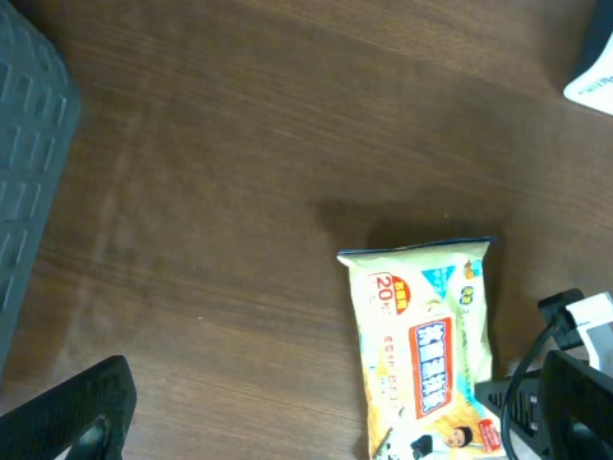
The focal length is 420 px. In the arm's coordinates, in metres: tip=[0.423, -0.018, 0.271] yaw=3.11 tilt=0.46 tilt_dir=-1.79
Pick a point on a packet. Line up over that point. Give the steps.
Packet: at (416, 283)
Spot straight below the gripper: (310, 265)
Error right in the image ≈ 0.087 m
Error up in the image ≈ -0.011 m
Image right, in the arm's axes = (cos(yaw), sin(yaw)) = (cos(3.11), sin(3.11)) = (-1.000, 0.032)
Image up, in the arm's axes = (-sin(yaw), cos(yaw)) = (-0.032, -1.000)
Move = error right × image right + error up × image up = 0.087 × (-1.000, 0.032) + (-0.011) × (-0.032, -1.000) = (-0.087, 0.014) m
New position = tip + move = (0.423, -0.018) + (-0.087, 0.014) = (0.336, -0.004) m
Distance to move = √((-0.087)² + 0.014²) = 0.088 m
Lined up to begin with (within 0.02 m)? 0.088 ≥ 0.02, so no
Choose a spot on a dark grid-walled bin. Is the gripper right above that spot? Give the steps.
Dark grid-walled bin: at (4, 100)
Spot straight below the gripper: (310, 265)
Error right in the image ≈ -0.183 m
Error up in the image ≈ 0.108 m
Image right, in the arm's axes = (cos(yaw), sin(yaw)) = (cos(3.11), sin(3.11)) = (-1.000, 0.032)
Image up, in the arm's axes = (-sin(yaw), cos(yaw)) = (-0.032, -1.000)
Move = error right × image right + error up × image up = -0.183 × (-1.000, 0.032) + 0.108 × (-0.032, -1.000) = (0.180, -0.114) m
New position = tip + move = (0.423, -0.018) + (0.180, -0.114) = (0.603, -0.132) m
Distance to move = √(0.180² + (-0.114)²) = 0.213 m
Lined up (within 0.02 m)? 0.213 ≥ 0.02, so no
